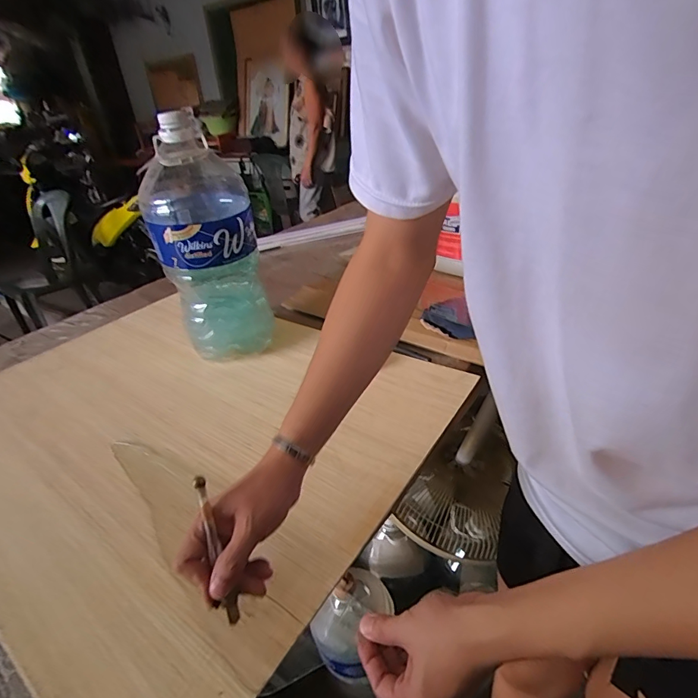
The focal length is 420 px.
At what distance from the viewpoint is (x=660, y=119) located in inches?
6.02

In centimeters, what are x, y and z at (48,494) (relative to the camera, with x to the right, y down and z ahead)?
(-40.7, 19.7, 56.8)

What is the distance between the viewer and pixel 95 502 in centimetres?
54.4

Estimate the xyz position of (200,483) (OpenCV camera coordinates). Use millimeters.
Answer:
(-131, 119, 370)

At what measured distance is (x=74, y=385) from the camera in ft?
2.554

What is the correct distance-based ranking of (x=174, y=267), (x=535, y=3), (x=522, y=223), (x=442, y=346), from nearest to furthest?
1. (x=535, y=3)
2. (x=522, y=223)
3. (x=174, y=267)
4. (x=442, y=346)

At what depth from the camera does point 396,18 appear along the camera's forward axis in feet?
0.763

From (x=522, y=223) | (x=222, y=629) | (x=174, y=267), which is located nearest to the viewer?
(x=522, y=223)

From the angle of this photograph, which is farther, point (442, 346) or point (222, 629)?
point (442, 346)

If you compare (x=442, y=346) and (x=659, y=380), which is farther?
(x=442, y=346)

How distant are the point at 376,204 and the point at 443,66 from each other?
12.8cm

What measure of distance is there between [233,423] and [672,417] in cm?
55.6

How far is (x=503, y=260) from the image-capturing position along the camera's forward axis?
0.872 feet

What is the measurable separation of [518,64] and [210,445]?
0.562 meters

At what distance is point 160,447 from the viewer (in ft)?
2.000

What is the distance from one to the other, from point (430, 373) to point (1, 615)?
23.48 inches

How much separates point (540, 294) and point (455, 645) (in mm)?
254

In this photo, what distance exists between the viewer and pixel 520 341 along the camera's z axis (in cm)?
29.3

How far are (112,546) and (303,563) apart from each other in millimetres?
228

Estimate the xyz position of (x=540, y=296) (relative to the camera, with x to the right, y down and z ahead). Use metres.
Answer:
(0.123, -0.033, 0.269)

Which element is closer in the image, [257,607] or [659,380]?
[659,380]

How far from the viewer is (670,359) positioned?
0.639 ft

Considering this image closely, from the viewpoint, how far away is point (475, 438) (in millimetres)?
939
